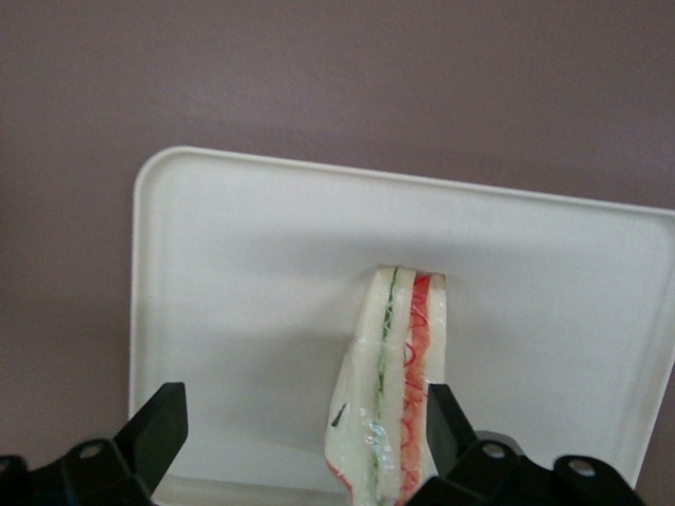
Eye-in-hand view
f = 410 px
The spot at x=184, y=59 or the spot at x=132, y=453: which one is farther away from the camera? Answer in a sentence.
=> The spot at x=184, y=59 is the farther one.
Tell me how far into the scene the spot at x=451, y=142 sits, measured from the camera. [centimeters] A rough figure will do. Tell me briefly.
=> Looks like 26 cm.
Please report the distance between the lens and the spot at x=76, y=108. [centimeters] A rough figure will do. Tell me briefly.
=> About 26 cm.
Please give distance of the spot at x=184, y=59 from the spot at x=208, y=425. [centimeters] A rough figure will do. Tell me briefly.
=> Around 25 cm, point to point.
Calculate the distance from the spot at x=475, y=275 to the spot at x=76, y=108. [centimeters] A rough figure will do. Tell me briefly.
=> Straight line: 28 cm.
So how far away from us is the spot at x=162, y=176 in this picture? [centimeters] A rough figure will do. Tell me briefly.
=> 27 cm from the camera.
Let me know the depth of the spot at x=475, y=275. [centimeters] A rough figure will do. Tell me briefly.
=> Close to 28 cm.
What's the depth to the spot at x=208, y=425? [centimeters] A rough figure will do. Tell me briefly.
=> Estimated at 30 cm.
